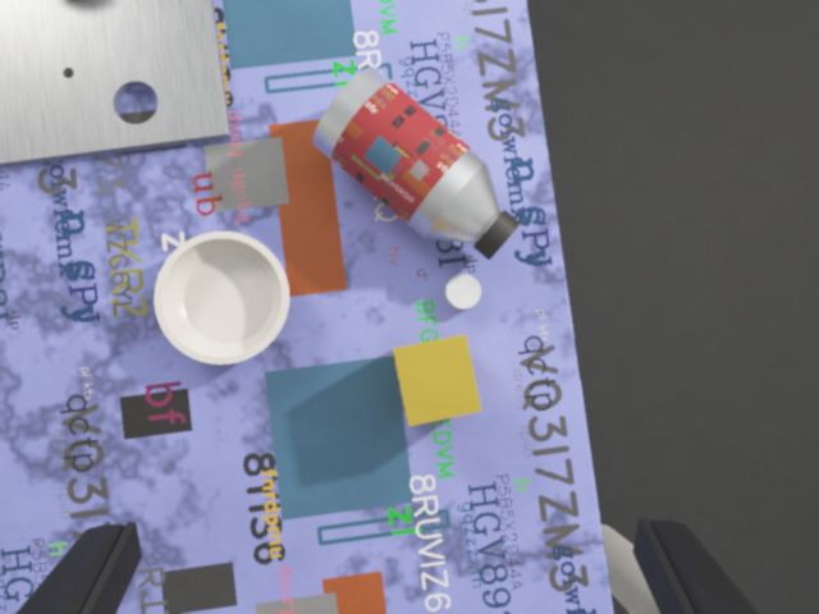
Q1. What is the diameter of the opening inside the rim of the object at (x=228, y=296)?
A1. 7.4 cm

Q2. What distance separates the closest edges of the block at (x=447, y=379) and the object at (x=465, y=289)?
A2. 1.7 cm

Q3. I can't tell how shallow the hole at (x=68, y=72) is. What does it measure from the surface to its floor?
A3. 0.7 cm

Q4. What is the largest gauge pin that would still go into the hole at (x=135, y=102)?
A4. 2.9 cm

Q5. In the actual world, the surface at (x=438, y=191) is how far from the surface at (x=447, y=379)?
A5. 10.9 cm

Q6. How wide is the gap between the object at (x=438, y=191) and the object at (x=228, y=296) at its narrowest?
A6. 6.8 cm

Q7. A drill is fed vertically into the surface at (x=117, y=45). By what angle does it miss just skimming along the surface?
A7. 90 deg

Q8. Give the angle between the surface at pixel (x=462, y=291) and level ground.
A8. 0 deg

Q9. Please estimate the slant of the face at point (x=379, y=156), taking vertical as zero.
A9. 59 deg

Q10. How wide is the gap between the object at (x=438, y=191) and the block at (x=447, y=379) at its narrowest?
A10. 4.9 cm

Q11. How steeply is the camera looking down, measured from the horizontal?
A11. 86 deg

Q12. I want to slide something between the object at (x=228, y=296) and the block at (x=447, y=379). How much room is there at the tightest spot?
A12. 6.9 cm

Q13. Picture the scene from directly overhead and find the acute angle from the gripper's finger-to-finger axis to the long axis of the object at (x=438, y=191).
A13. 40 deg

